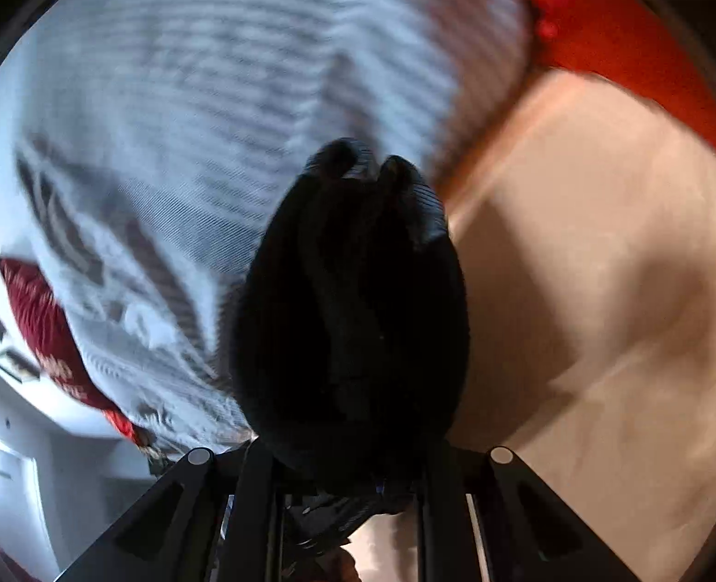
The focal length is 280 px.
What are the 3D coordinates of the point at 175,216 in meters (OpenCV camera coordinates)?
(-0.160, -0.068, 0.207)

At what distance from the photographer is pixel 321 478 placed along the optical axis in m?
0.07

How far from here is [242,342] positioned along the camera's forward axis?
0.08 metres

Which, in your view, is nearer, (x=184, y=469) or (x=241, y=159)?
(x=184, y=469)

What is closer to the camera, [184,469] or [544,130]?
[184,469]

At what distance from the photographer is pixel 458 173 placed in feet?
0.61

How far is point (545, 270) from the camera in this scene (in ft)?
0.45

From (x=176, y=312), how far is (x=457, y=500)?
314 millimetres

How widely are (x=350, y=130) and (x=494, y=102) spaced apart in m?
0.11

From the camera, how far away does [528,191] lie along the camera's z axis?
0.15 m

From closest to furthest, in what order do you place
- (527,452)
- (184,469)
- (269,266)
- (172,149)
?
(184,469) → (269,266) → (527,452) → (172,149)

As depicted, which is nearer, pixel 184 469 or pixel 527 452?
pixel 184 469

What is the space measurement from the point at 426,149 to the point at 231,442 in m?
0.85

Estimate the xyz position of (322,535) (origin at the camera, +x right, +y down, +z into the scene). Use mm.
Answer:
(-22, 165, 138)

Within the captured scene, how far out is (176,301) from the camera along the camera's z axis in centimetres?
26.3

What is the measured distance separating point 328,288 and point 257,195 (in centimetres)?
14.7

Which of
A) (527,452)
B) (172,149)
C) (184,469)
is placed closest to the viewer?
(184,469)

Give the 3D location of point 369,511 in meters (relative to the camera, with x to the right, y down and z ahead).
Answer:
(0.010, 0.151, 0.152)

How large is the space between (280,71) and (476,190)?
0.16m

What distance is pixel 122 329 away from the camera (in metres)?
0.38

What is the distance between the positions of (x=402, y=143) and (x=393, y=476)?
181 mm

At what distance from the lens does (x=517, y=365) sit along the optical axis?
0.15 m

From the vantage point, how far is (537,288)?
14.1 centimetres
